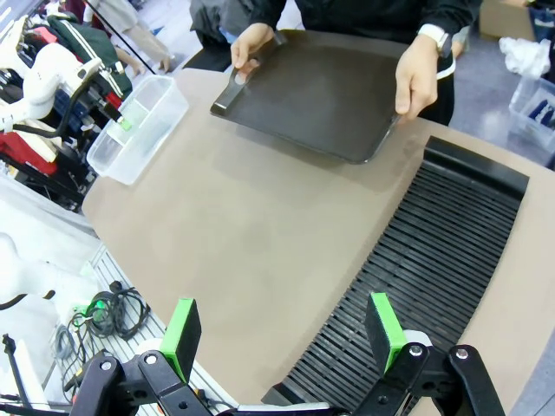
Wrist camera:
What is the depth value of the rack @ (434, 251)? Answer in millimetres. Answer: Maybe 405 millimetres.
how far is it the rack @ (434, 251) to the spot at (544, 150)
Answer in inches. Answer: 55.4 inches or so.
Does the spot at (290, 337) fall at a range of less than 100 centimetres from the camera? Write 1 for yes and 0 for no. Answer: 1
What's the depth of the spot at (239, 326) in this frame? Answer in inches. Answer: Close to 20.2 inches.
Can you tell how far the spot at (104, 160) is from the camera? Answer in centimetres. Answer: The depth is 87.4 centimetres.
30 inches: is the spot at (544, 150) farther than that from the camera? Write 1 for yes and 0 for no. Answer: 1
